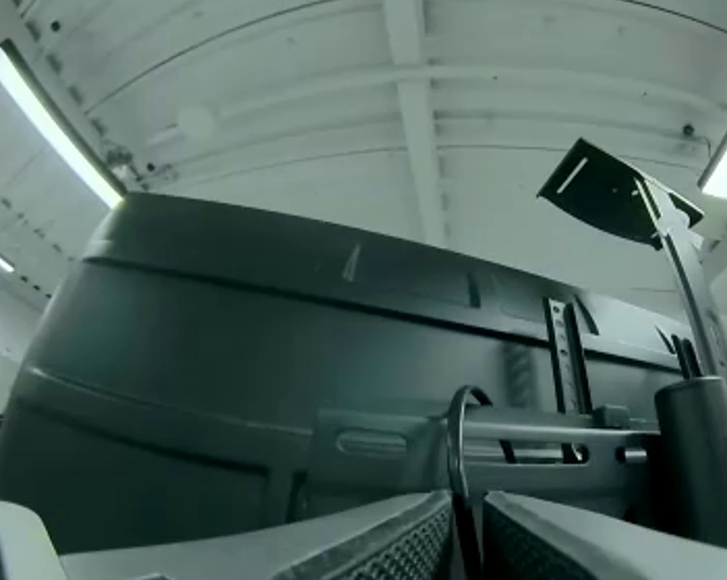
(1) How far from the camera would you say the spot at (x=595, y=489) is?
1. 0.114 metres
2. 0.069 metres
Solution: 1.
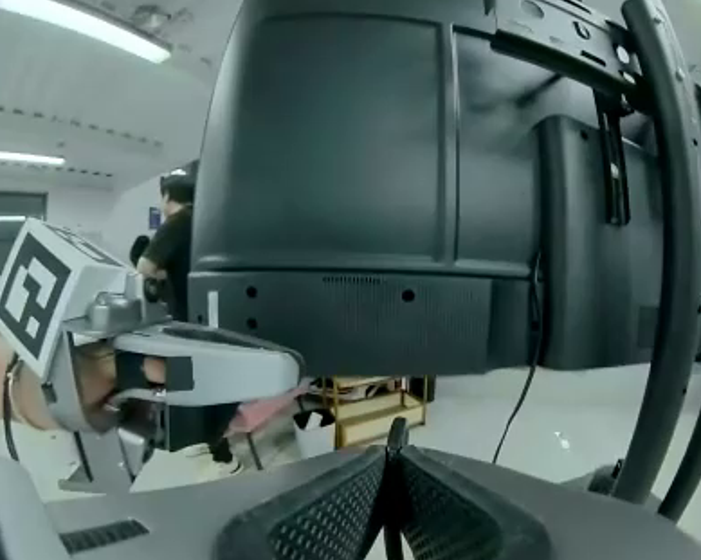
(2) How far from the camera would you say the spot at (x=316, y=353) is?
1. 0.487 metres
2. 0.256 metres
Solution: 2.
